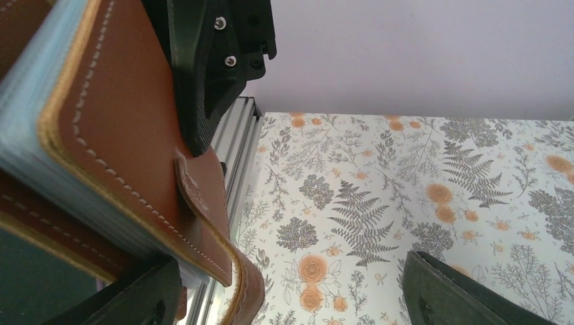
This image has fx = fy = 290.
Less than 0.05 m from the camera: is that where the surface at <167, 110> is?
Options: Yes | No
No
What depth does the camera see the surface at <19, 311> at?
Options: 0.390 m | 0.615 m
0.390 m
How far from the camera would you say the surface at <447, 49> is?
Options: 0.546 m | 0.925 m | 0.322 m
0.546 m
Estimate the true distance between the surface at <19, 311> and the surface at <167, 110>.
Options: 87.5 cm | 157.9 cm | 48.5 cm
48.5 cm
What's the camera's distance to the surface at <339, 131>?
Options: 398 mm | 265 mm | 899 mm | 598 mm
598 mm
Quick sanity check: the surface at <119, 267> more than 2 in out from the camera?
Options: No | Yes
Yes
